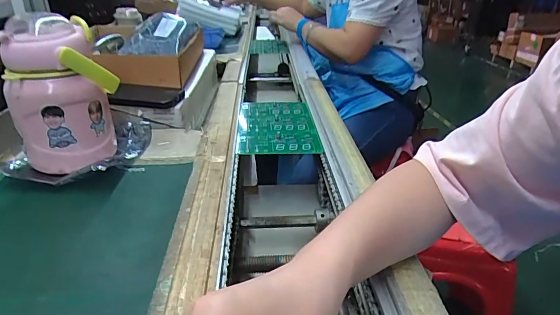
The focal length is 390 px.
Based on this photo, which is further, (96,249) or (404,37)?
(404,37)

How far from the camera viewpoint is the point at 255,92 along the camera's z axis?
1.113m

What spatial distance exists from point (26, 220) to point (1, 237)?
2.9 centimetres

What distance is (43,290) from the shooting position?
0.299 metres

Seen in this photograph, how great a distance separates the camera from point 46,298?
29.1cm

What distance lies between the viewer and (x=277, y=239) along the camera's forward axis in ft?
1.739

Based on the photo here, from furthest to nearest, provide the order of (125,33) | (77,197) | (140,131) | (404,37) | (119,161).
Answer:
(404,37)
(125,33)
(140,131)
(119,161)
(77,197)

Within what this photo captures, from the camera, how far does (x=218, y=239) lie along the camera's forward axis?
0.365m

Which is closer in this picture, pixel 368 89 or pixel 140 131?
pixel 140 131

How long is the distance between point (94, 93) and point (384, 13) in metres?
0.792

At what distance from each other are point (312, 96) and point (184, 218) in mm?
448

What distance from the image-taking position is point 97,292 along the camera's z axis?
0.298m

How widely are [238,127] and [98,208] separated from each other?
0.268 meters

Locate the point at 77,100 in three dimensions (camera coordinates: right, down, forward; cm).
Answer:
(-22.9, -6.4, 44.8)

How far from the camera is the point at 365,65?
3.557ft

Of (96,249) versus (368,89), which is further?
(368,89)

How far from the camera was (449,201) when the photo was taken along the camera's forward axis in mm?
330

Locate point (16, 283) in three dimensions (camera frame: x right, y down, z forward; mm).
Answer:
(-210, 101, 307)

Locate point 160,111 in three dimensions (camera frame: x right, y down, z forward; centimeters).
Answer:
(-17.5, -6.7, 57.4)

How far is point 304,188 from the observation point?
2.172ft

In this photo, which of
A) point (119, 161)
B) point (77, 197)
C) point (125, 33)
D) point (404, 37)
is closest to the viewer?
point (77, 197)

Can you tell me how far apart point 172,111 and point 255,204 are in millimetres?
191

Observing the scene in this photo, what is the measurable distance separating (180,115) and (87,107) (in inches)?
6.34
